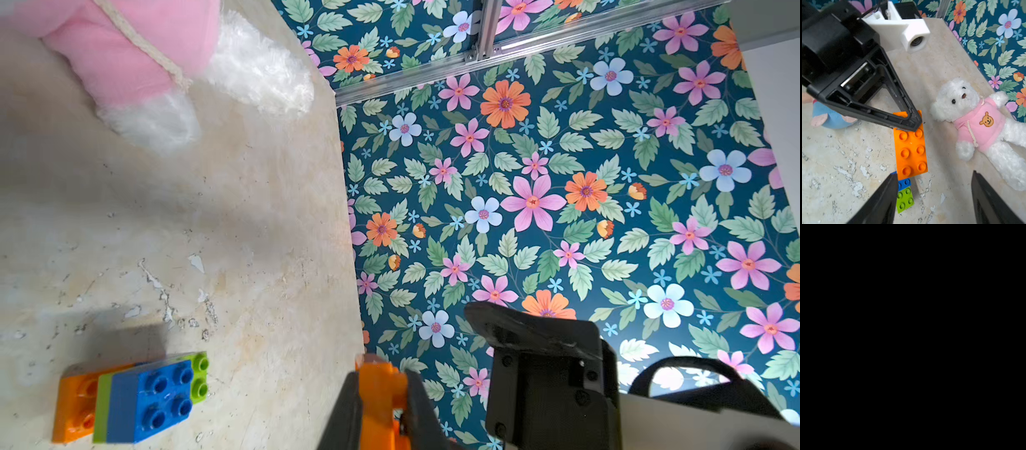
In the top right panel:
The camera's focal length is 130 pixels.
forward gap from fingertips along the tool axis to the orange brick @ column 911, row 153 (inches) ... 1.3
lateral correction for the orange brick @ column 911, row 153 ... left
